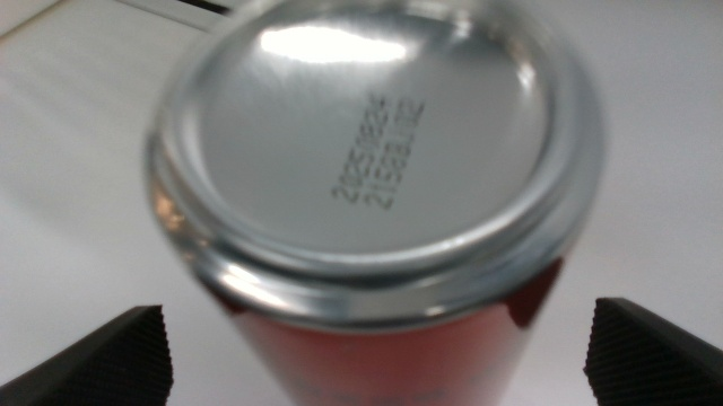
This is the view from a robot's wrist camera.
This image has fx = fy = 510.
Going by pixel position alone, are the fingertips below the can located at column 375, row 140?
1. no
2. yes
2
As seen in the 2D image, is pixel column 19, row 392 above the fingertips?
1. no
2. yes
1
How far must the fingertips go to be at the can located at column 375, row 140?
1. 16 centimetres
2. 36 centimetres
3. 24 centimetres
1
